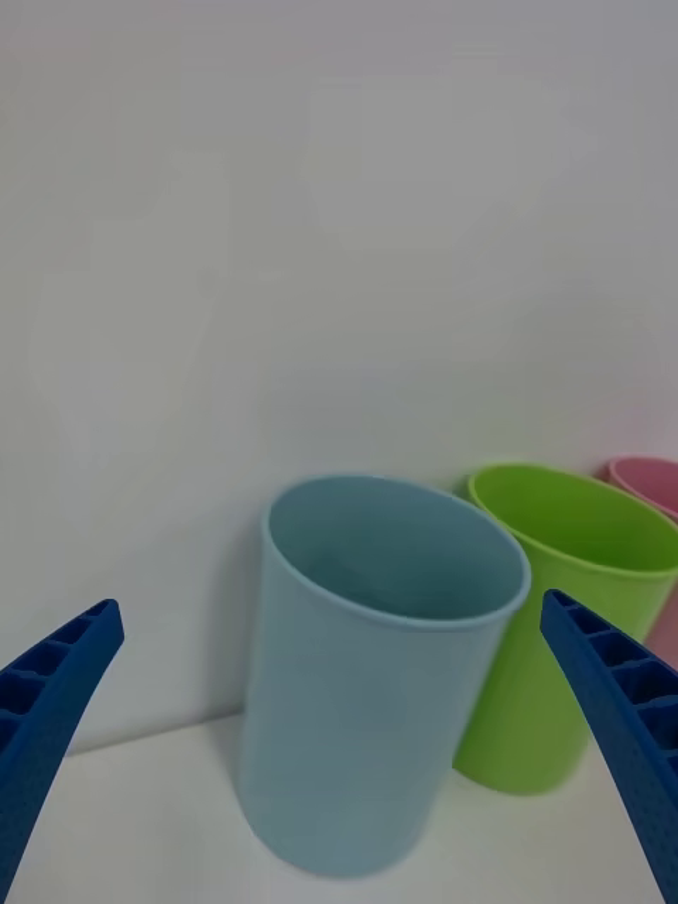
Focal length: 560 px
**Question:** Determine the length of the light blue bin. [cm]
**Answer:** Roughly 26.9 cm.

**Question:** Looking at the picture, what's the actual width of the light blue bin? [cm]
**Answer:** The light blue bin: about 14.5 cm.

